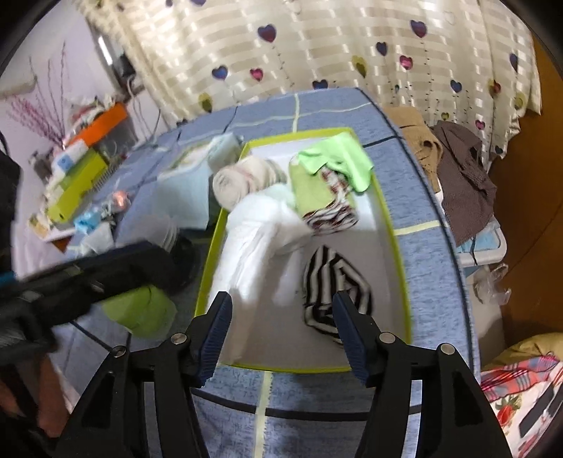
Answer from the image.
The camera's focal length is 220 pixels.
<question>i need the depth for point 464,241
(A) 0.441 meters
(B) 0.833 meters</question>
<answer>A</answer>
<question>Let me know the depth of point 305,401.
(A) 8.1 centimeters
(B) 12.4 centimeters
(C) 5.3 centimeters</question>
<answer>B</answer>
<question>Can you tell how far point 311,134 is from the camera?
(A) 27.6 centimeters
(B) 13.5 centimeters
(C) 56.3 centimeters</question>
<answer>A</answer>
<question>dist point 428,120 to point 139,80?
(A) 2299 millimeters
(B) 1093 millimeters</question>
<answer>B</answer>
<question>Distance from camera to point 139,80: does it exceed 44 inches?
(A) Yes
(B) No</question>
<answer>B</answer>
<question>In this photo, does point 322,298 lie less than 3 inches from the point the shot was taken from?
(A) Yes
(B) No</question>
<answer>B</answer>
